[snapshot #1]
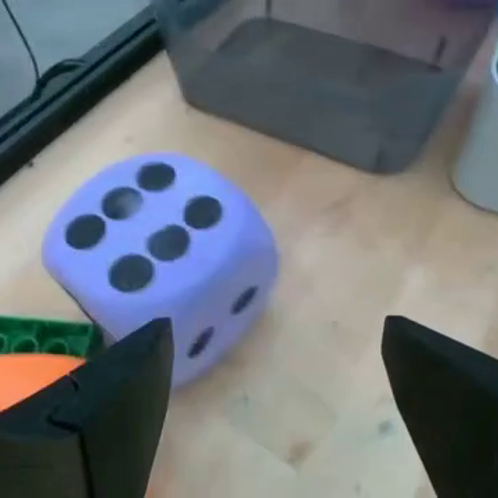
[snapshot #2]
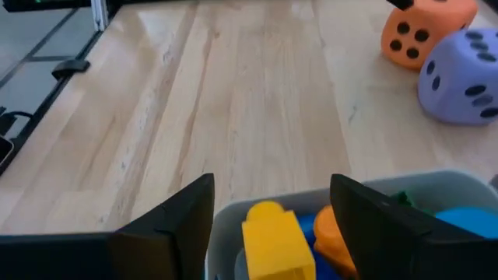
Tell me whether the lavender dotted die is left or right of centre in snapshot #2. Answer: Right
